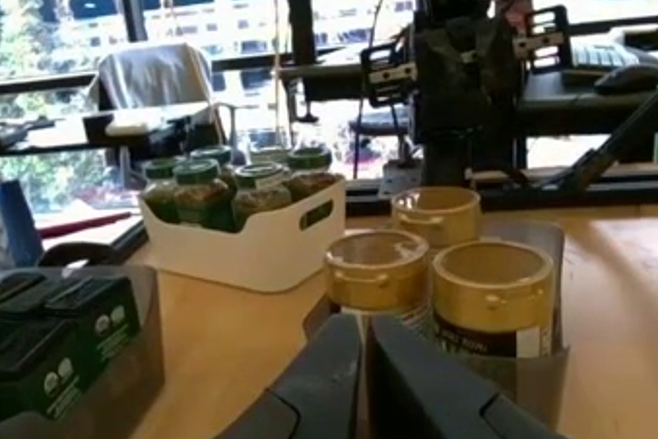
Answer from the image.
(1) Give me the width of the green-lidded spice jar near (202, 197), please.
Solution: about 5.4cm
